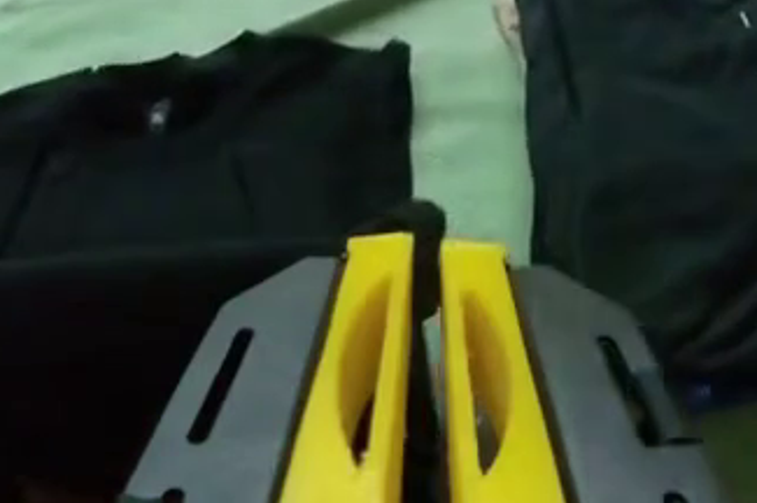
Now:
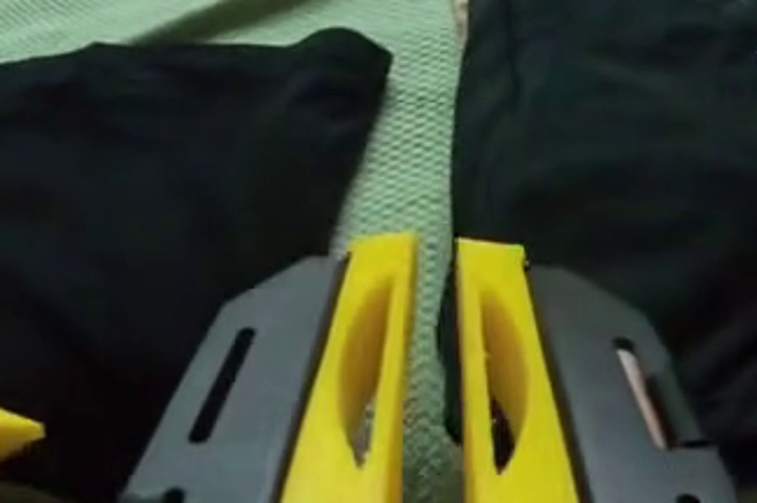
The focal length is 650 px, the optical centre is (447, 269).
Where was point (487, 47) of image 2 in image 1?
[544, 68]
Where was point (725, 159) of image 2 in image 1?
[744, 158]
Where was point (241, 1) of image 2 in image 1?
[306, 21]
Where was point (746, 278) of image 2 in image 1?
out of view
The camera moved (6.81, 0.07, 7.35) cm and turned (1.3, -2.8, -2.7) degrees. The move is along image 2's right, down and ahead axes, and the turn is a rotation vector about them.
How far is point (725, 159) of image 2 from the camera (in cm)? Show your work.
Match in image 1: (744, 158)
Lens distortion: too large to triangulate
Depth by eye: about 26.2 cm
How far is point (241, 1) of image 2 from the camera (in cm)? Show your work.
Match in image 1: (306, 21)
Lens distortion: too large to triangulate
Depth by eye: about 43.4 cm
